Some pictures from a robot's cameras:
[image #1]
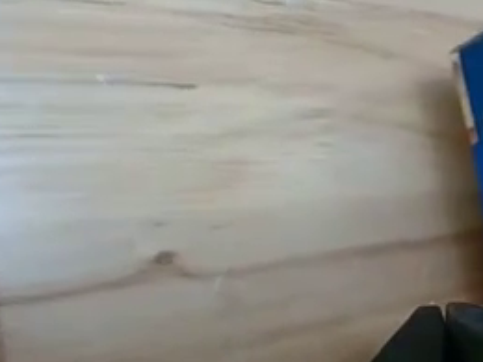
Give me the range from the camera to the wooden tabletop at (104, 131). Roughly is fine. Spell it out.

ten centimetres

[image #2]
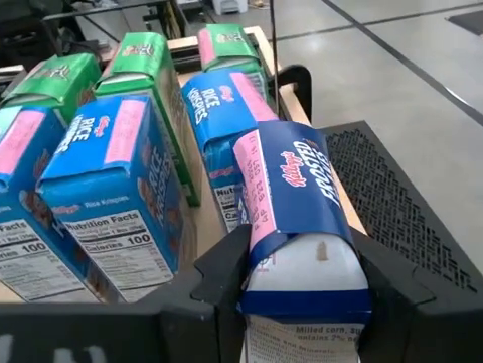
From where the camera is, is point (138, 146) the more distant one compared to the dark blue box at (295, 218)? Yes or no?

yes

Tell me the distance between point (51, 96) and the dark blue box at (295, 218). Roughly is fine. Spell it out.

nineteen centimetres

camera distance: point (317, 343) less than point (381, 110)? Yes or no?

yes

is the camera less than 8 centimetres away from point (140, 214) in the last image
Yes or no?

no

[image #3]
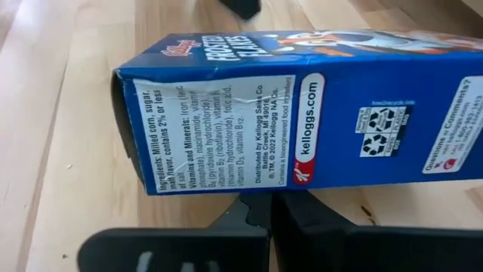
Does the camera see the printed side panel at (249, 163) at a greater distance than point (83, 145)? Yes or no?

no

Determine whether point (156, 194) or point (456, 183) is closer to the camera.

point (156, 194)

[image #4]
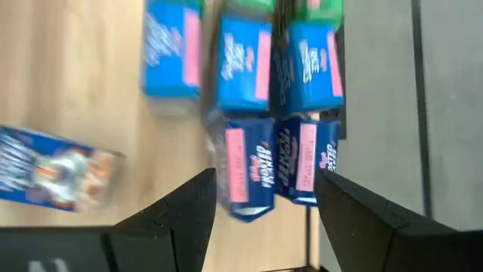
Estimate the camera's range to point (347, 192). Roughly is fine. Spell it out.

eight centimetres

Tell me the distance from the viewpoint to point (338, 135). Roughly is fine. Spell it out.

twenty-two centimetres

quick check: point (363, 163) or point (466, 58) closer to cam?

point (363, 163)

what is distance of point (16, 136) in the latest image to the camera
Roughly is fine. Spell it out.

twenty-five centimetres

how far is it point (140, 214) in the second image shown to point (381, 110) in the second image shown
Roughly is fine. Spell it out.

one hundred eighty-six centimetres

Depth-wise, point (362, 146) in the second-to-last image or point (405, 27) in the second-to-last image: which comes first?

point (362, 146) in the second-to-last image

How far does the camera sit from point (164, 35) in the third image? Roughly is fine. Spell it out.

eighteen centimetres

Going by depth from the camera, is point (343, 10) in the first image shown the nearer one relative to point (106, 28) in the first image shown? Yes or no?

no

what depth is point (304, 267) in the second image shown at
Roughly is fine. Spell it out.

eight centimetres

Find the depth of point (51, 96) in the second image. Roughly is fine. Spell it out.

twenty centimetres

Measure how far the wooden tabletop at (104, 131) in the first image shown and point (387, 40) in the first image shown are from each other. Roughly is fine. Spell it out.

six centimetres

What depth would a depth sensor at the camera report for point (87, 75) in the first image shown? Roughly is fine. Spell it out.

ten centimetres

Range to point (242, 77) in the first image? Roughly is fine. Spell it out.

eleven centimetres

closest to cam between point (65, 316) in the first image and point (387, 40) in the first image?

point (65, 316) in the first image

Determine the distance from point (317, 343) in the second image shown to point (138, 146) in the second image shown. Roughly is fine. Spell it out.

twelve centimetres

